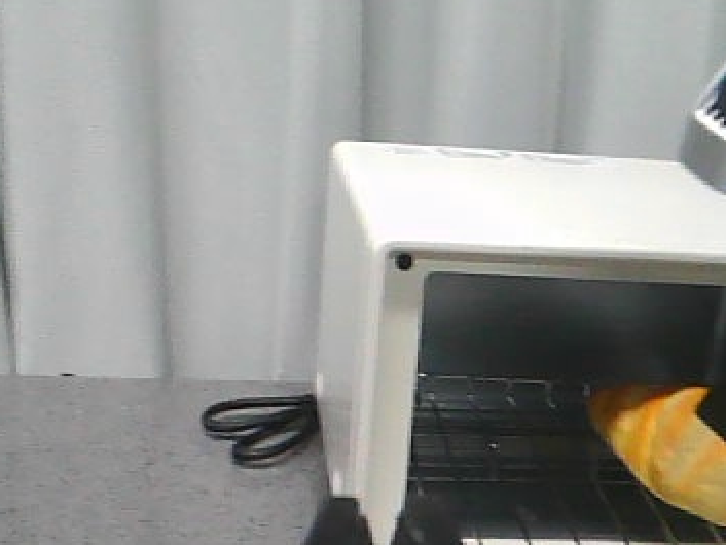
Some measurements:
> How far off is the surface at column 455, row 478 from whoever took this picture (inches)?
22.3 inches
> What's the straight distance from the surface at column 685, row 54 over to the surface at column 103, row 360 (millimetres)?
473 millimetres
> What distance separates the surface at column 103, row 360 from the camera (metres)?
0.737 metres
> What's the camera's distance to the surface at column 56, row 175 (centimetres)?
69.1 centimetres
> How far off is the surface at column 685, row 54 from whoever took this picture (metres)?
0.727 metres
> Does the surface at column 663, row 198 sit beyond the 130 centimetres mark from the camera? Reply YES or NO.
NO
